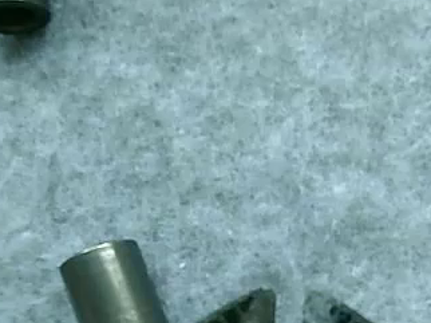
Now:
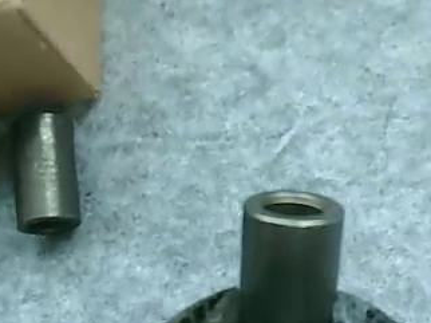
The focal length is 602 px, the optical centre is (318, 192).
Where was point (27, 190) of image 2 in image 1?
out of view
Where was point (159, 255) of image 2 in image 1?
[147, 50]
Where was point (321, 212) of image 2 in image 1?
moved
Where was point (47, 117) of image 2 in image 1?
out of view
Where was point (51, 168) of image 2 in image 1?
out of view
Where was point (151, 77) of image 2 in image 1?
out of view
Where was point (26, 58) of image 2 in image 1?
out of view
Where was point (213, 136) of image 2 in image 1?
out of view
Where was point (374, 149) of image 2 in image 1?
out of view
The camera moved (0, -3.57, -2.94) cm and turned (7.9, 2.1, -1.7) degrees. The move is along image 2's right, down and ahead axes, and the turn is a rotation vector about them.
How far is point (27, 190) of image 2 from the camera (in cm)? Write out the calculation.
Match in image 1: out of view, so can't triangulate
Depth ≈ 18.2 cm
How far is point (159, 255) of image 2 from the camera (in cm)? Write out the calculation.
Match in image 1: (147, 50)
Lens distortion: small
With the camera's turn undone = (147, 50) rotated by (-7.9, -2.1, 1.7) degrees = (130, 129)
Shift in y = 129 - 255 = -126 px
Pixels from centre = 129 - 192 = -63 px
Depth = (focal length * move down - pixels from centre * move ahead) / shift = (602 * (-3.57) - (-63) * (-2.94)) / (-126) = (-2149.14 - 185.22) / (-126) = -2334.36 / (-126) = 18.5 cm
